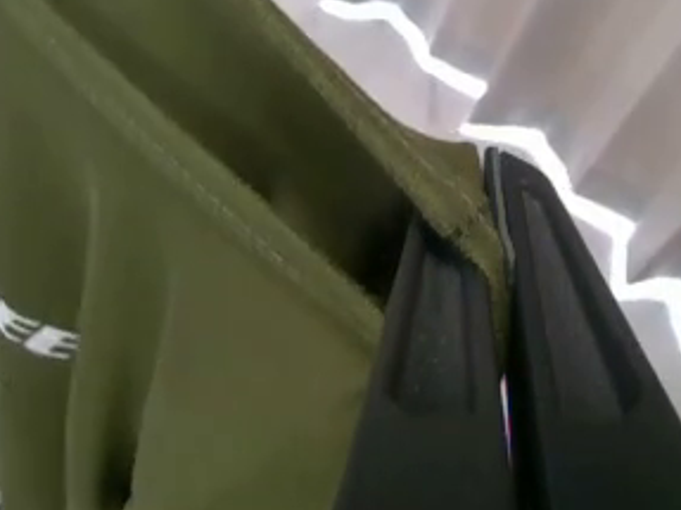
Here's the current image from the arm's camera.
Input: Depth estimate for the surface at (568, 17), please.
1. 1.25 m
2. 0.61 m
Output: 1
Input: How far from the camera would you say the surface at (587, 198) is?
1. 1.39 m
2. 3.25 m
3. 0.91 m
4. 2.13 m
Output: 1
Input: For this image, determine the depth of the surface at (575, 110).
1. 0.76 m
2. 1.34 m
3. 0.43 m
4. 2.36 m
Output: 2
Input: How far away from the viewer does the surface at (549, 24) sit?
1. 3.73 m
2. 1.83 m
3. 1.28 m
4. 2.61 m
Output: 3
